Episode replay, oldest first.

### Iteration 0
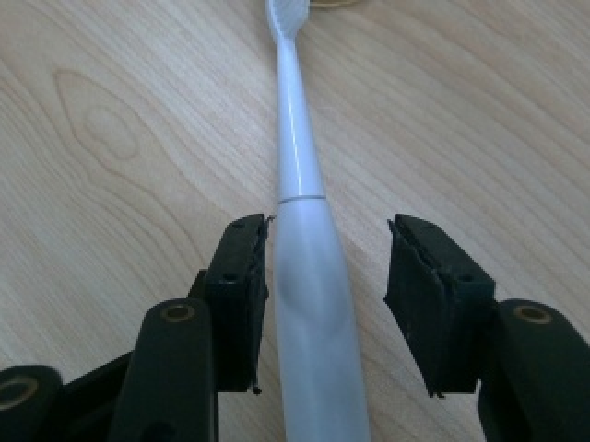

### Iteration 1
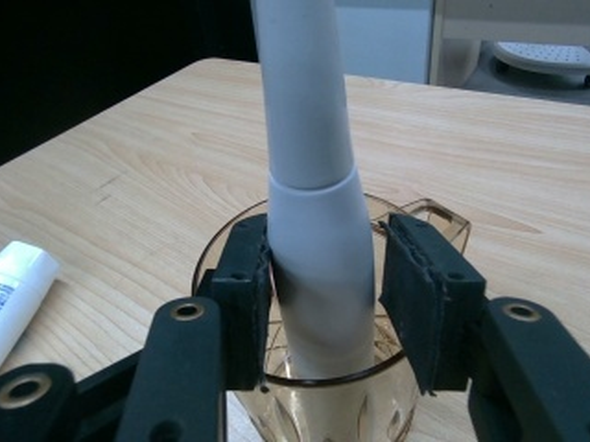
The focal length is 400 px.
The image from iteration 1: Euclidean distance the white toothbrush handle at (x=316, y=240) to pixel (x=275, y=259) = 1.2 centimeters
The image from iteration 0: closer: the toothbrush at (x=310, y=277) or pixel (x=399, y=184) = the toothbrush at (x=310, y=277)
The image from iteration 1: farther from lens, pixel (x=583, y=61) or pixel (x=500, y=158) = pixel (x=583, y=61)
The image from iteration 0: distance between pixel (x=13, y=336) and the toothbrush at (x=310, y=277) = 10.8 centimeters
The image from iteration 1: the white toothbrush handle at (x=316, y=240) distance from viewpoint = 8.4 centimeters
